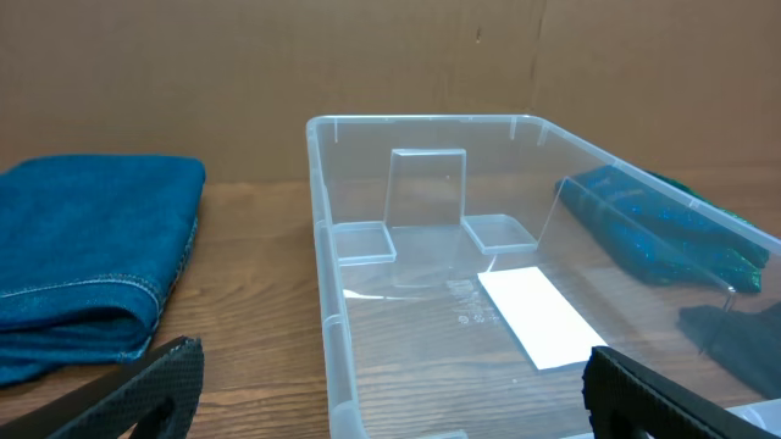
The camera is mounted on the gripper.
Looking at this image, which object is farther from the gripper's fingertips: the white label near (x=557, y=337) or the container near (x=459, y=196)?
container
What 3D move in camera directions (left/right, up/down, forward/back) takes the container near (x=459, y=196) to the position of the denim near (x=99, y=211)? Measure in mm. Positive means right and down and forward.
-368, +20, -103
